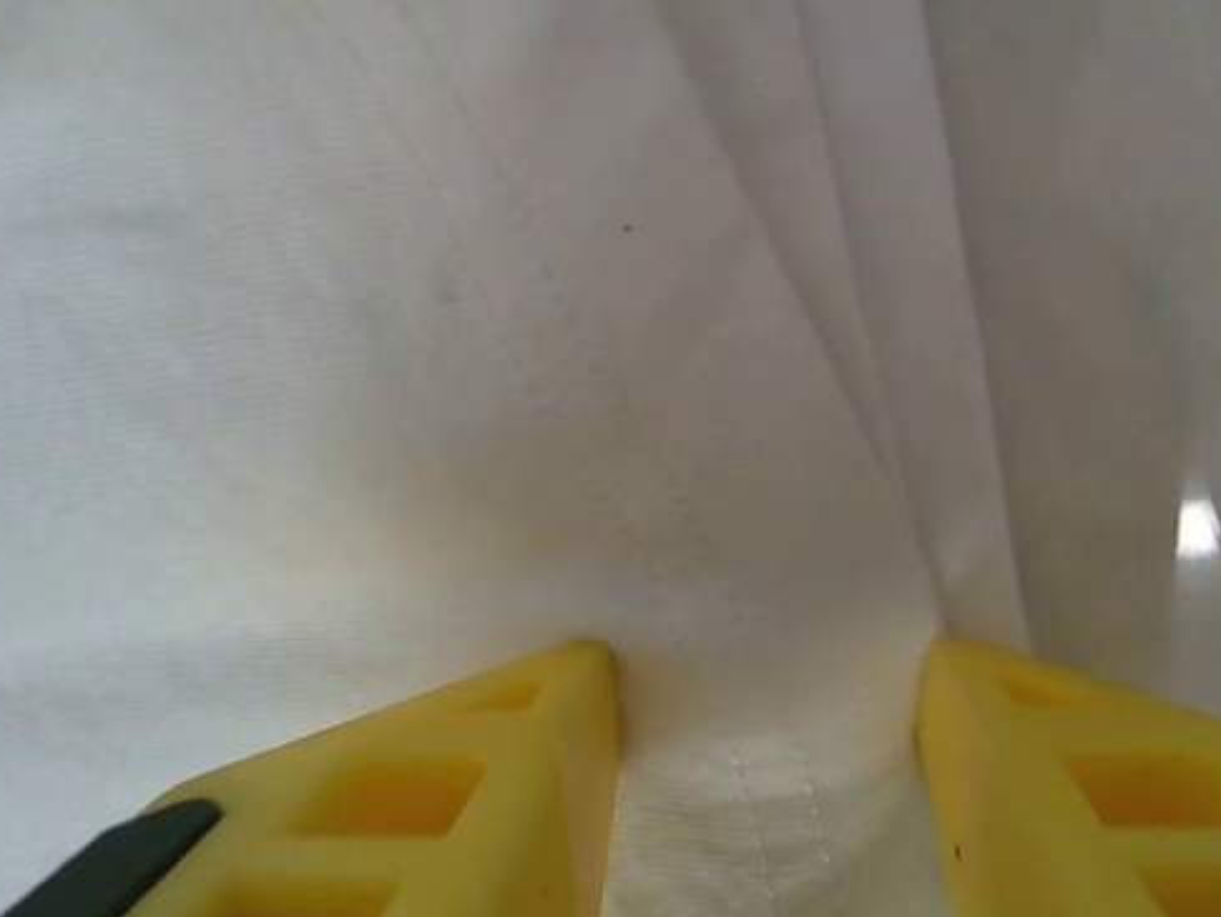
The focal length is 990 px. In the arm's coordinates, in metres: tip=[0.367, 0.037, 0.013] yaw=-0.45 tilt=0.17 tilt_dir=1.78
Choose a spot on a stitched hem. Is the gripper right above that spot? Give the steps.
Stitched hem: pixel (770, 797)
Where the gripper would land: (772, 694)
Error right in the image ≈ -0.001 m
Error up in the image ≈ -0.010 m
Image right, in the arm's axes = (cos(yaw), sin(yaw)) = (cos(-0.45), sin(-0.45)) = (0.900, -0.435)
Image up, in the arm's axes = (-sin(yaw), cos(yaw)) = (0.435, 0.900)
Move = error right × image right + error up × image up = -0.001 × (0.900, -0.435) + (-0.010) × (0.435, 0.900) = (-0.005, -0.009) m
Goal = tip + move = (0.367, 0.037) + (-0.005, -0.009) = (0.362, 0.028) m
Distance to move = √((-0.005)² + (-0.009)²) = 0.010 m
Lined up (within 0.02 m)? 0.010 < 0.02, so yes
